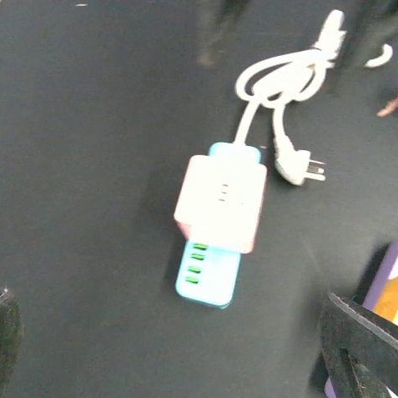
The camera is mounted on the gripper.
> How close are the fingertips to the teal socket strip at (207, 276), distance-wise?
Around 20.0 centimetres
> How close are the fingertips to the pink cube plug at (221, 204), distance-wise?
Around 16.2 centimetres
